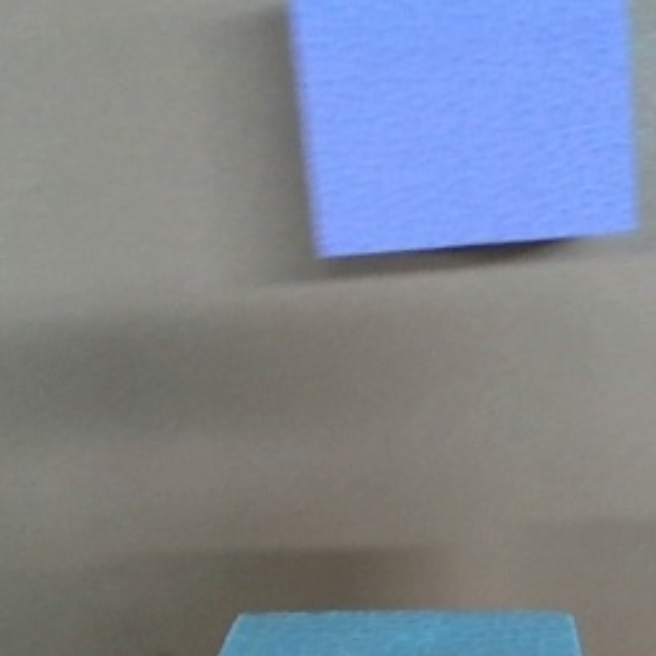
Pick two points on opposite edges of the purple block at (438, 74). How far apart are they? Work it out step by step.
True size ≈ 5.9 cm
Endpoints: (297, 87), (632, 57)
Size in the image = √((632 - 297)² + (87 - 57)²) = 336 px
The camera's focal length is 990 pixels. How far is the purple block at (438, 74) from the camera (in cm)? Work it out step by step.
Distance from the camera = focal length · true size / size in the image = 990 · 5.9 / 336 = 17.4 cm
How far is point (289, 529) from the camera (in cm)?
25.7
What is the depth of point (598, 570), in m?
0.26
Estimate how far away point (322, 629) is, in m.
0.17
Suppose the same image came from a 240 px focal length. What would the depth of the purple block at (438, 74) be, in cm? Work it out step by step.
Distance from the camera = focal length · true size / size in the image = 240 · 5.9 / 336 = 4.2 cm
